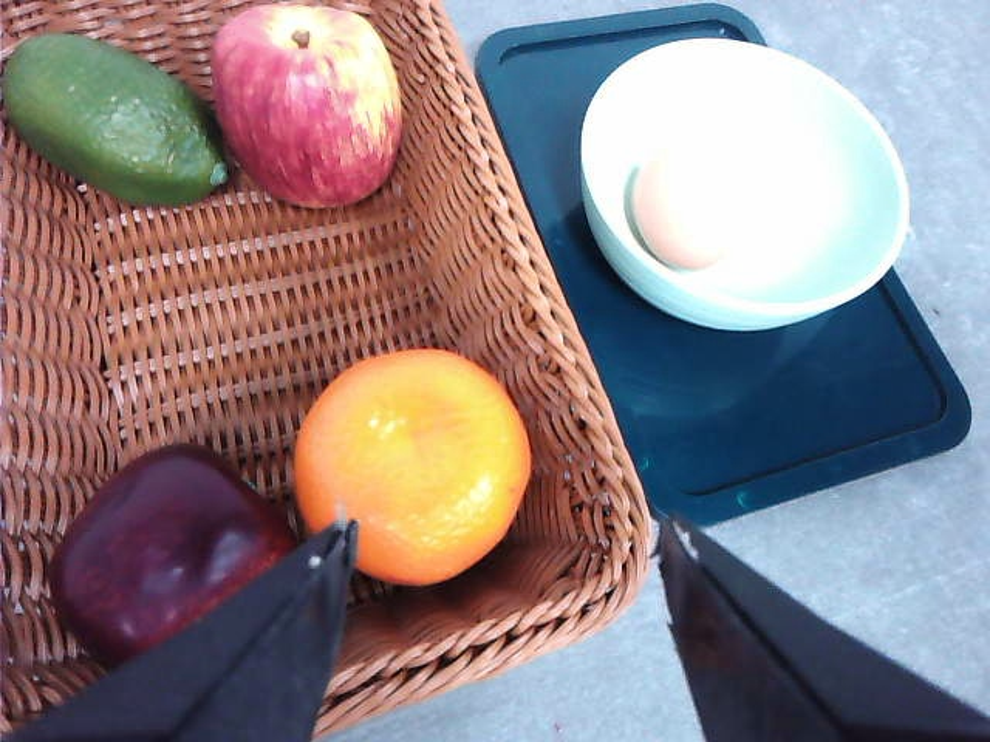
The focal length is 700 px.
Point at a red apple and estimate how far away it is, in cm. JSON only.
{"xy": [303, 76], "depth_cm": 25.1}
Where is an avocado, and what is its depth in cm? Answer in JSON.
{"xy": [121, 124], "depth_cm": 25.8}
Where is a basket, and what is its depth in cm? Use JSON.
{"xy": [197, 323], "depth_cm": 28.5}
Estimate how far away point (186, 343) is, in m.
0.278
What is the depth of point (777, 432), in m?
0.311
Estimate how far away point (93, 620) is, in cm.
19.1
